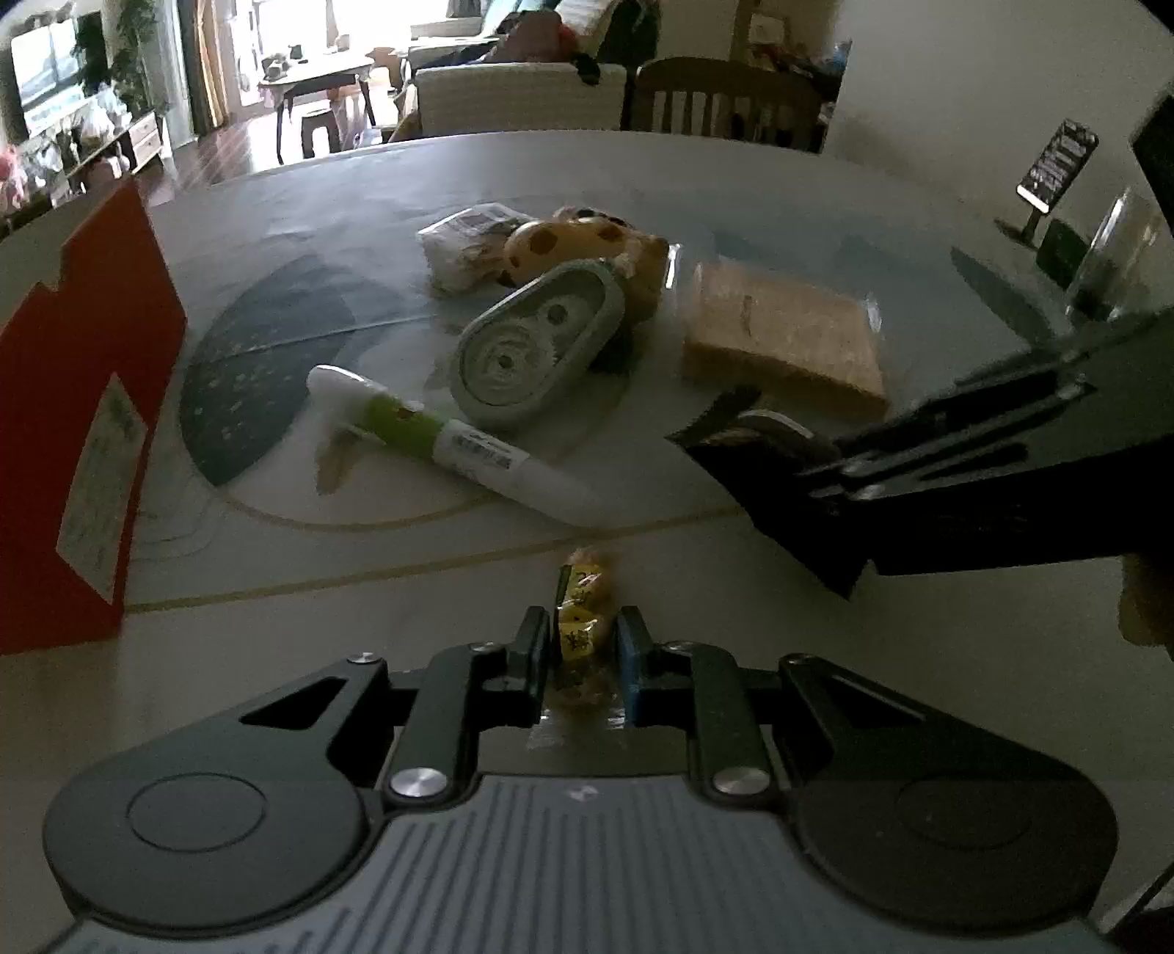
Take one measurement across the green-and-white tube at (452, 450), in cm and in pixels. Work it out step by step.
Real size ≈ 1.7 cm
Endpoints: (445, 468), (465, 423)
Size in pixels = sqrt((465 - 445)^2 + (468 - 423)^2) = 49 px
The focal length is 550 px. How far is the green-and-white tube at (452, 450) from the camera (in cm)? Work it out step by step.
Distance from the camera = focal length * real size / size in pixels = 550 * 1.7 / 49 = 19.1 cm
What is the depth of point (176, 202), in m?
0.360
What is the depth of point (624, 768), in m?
0.138
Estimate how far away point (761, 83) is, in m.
0.849
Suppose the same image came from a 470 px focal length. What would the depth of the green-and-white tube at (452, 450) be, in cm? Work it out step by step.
Distance from the camera = focal length * real size / size in pixels = 470 * 1.7 / 49 = 16.3 cm
